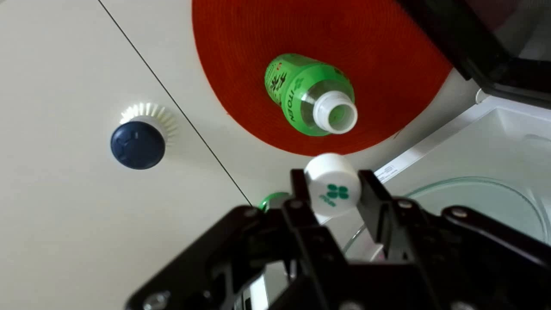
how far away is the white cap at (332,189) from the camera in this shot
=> 16.1 centimetres.
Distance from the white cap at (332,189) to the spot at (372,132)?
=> 33.8 centimetres.
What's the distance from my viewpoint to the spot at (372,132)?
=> 47.5 centimetres.
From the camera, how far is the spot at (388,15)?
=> 41.4 centimetres.
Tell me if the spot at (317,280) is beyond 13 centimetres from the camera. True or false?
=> False.
